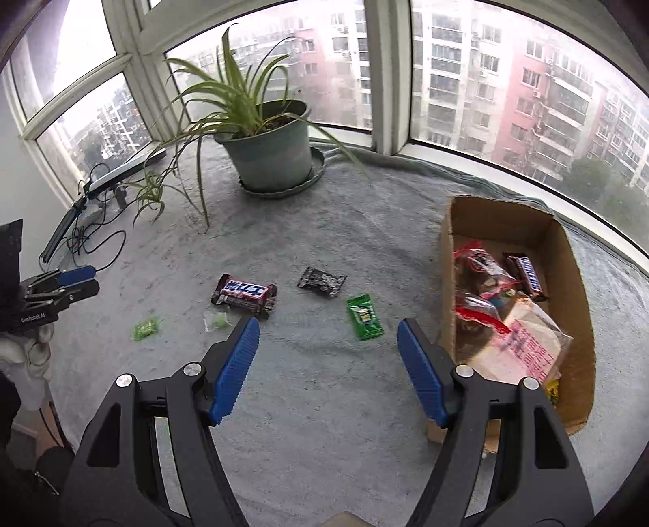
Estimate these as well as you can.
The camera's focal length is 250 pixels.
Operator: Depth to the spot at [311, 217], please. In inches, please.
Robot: It's roughly 13.6 in from the lens.
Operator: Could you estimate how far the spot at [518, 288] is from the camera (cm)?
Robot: That's 22.5 cm.
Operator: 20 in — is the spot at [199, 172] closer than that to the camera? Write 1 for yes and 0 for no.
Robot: 1
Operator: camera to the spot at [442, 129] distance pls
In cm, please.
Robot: Maybe 35.5 cm.
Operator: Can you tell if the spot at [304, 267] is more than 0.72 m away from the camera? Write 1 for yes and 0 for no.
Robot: 0
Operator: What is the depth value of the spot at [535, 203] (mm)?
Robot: Roughly 288 mm from the viewpoint.
